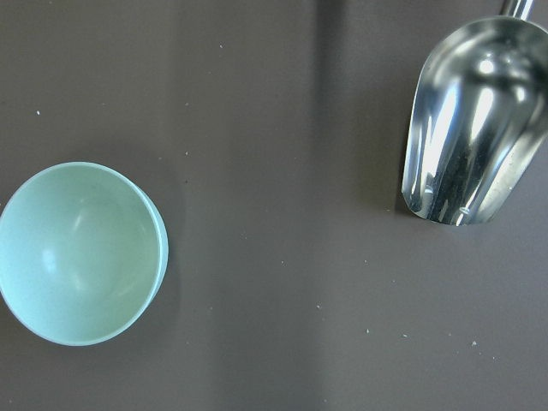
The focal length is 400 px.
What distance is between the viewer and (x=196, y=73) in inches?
13.61

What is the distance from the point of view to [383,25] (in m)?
0.326

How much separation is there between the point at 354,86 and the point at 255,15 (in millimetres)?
105

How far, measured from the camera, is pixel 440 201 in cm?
30.3

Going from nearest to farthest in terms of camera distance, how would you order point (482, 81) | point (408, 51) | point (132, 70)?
point (482, 81) → point (408, 51) → point (132, 70)

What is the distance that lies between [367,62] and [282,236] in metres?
0.161

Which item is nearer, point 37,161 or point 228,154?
point 228,154

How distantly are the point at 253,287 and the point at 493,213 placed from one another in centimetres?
19.4

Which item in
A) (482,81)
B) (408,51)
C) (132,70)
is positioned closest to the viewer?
(482,81)

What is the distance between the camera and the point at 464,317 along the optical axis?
1.020 feet

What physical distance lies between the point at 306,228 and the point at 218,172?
0.293 ft

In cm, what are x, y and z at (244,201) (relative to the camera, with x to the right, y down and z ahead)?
(-2.6, -0.2, 33.7)

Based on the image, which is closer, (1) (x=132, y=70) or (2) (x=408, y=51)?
(2) (x=408, y=51)

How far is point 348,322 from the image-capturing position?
1.058 feet

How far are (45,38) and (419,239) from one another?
37.9 cm

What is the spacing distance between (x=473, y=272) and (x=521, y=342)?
0.063m

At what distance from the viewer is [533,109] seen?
0.280m

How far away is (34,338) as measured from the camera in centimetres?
36.0

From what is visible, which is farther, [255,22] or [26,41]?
[26,41]

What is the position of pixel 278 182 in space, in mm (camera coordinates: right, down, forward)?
(3, -18, 333)

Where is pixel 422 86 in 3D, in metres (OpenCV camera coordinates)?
(0.106, -0.085, 0.286)

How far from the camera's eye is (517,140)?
283 millimetres

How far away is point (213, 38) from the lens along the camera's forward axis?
34.5cm
